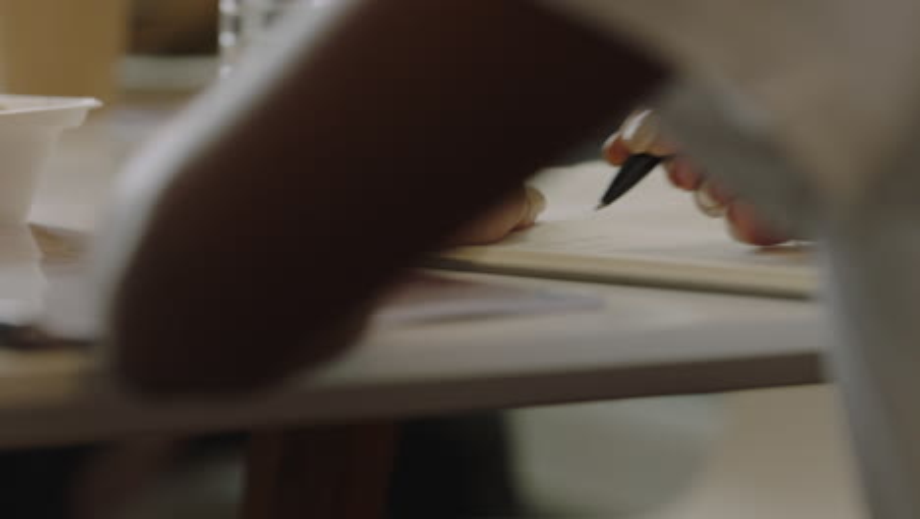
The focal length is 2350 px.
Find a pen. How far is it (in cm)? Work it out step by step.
Position in the image: (630, 175)
Endpoints: (598, 205), (657, 156)
Apparent size = √((657 - 598)² + (205 - 156)²) = 77 px
Physical size ≈ 3.8 cm
Distance = focal length · physical size / apparent size = 2350 · 3.8 / 77 = 116.0 cm
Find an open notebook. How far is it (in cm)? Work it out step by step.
Position in the image: (635, 242)
Endpoints: (435, 258), (812, 266)
Apparent size = √((812 - 435)² + (266 - 258)²) = 377 px
Physical size ≈ 17.4 cm
Distance = focal length · physical size / apparent size = 2350 · 17.4 / 377 = 108.5 cm
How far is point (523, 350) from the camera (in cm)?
88.6
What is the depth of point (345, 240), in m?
0.735
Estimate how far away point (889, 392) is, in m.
0.783
